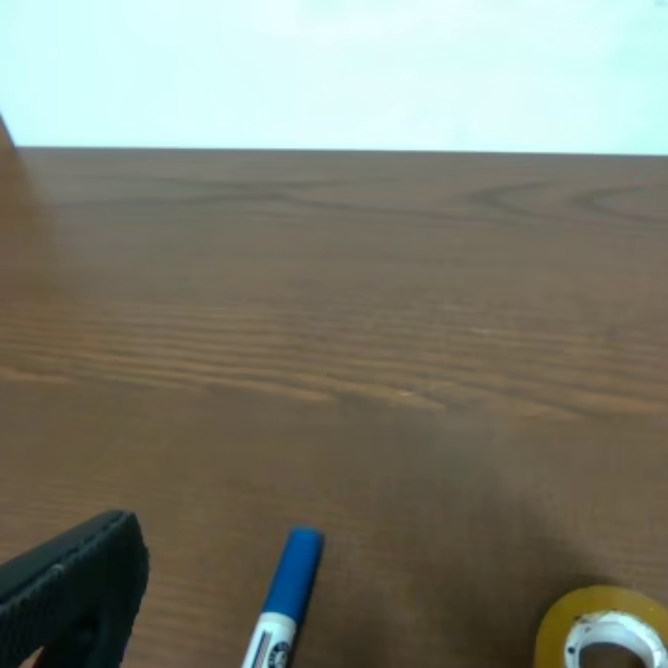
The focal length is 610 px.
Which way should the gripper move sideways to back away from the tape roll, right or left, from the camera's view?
left
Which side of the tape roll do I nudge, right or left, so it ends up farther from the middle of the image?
left
